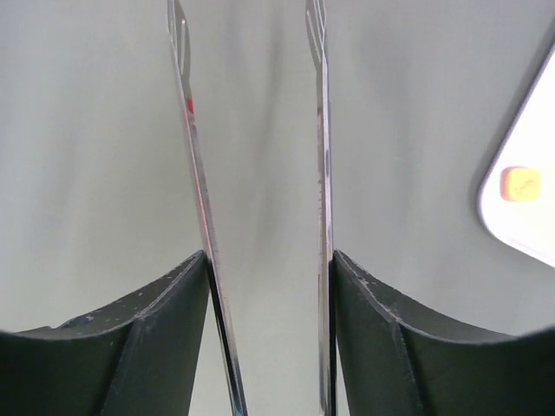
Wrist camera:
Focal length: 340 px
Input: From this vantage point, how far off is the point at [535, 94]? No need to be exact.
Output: I'd estimate 258 millimetres.
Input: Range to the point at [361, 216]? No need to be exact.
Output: About 271 millimetres.
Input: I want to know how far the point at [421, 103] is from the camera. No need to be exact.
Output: It's 267 millimetres away.
